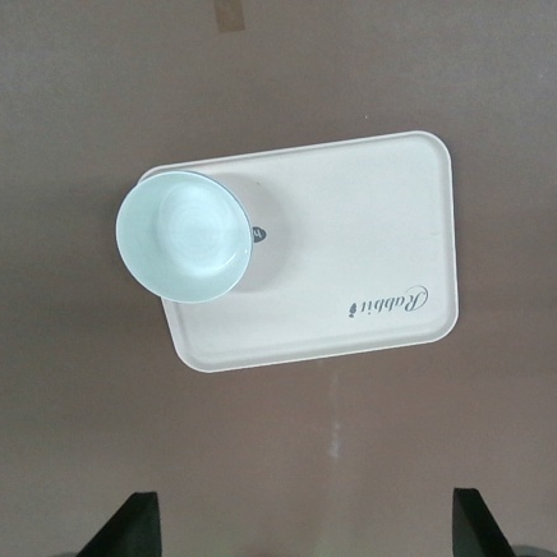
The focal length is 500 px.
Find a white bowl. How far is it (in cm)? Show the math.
Location: (183, 236)
Edge pixels: (134, 187), (233, 285)
Apparent size = √((233 - 134)² + (285 - 187)²) = 139 px
True size ≈ 12.1 cm
Depth = focal length × true size / apparent size = 500 × 12.1 / 139 = 43.5 cm
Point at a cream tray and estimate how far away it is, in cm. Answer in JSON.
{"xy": [349, 243], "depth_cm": 50.6}
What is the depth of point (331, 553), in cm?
66.0
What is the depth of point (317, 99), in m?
0.457
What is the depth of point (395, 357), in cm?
55.8
